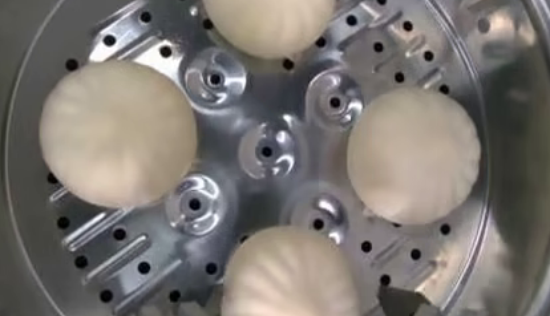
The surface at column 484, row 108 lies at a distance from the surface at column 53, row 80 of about 243 mm.
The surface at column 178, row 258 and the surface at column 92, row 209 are 53 mm apart.
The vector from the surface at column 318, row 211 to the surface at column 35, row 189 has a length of 155 mm.
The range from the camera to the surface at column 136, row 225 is 240 mm.
